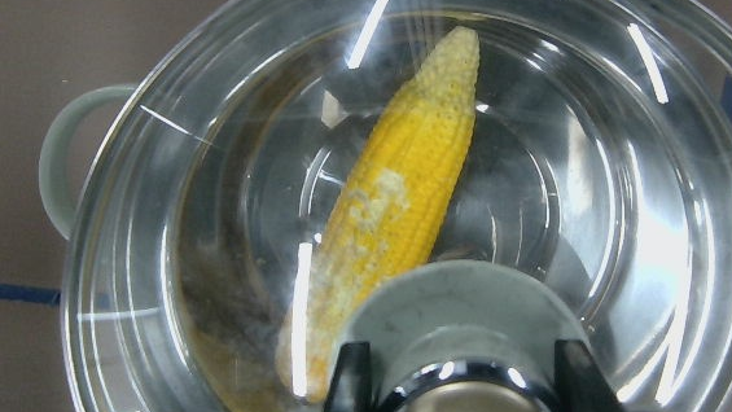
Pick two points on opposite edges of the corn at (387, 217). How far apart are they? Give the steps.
Actual size ≈ 16.3 cm
Opposite edges: (308, 398), (470, 29)
Apparent size = √((470 - 308)² + (398 - 29)²) = 403 px
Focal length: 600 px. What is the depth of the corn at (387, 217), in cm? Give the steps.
Distance from the camera = focal length · actual size / apparent size = 600 · 16.3 / 403 = 24.3 cm
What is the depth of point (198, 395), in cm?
22.3
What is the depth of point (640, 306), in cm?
26.3
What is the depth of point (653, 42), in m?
0.206
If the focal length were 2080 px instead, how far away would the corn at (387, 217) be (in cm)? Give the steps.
Distance from the camera = focal length · actual size / apparent size = 2080 · 16.3 / 403 = 84.1 cm
